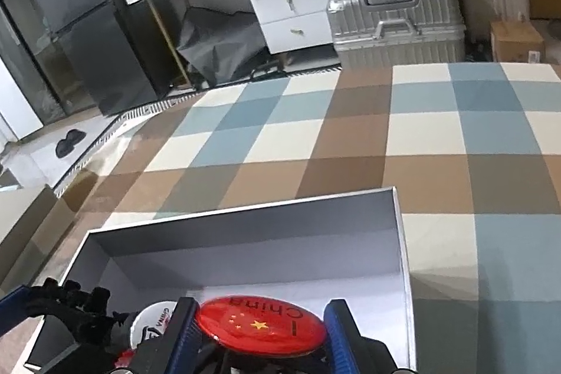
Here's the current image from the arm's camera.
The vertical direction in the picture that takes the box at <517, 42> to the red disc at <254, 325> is down.
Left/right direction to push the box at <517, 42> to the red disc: left.
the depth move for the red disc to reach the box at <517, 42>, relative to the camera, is farther
